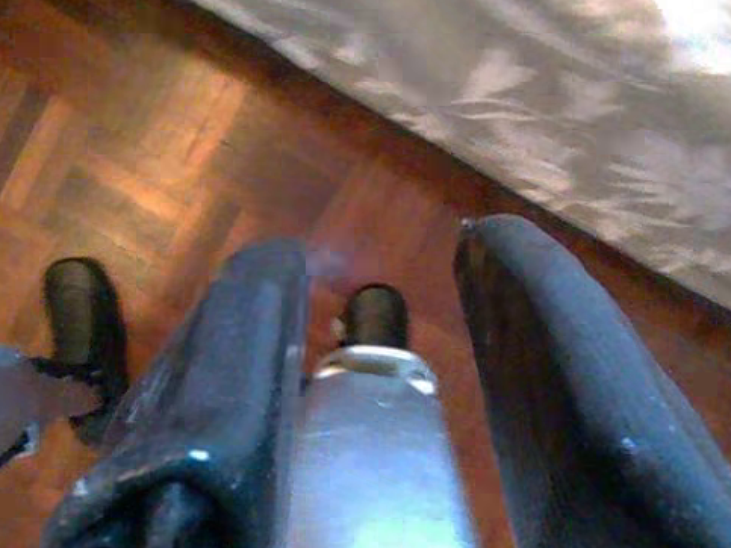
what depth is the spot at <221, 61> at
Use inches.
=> 25.2 in
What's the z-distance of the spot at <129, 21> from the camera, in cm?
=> 64.0 cm
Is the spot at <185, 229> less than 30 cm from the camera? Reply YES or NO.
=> NO
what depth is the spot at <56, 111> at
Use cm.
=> 64.9 cm
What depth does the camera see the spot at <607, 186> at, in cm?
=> 39.1 cm
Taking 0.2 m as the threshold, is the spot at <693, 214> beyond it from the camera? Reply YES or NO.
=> YES
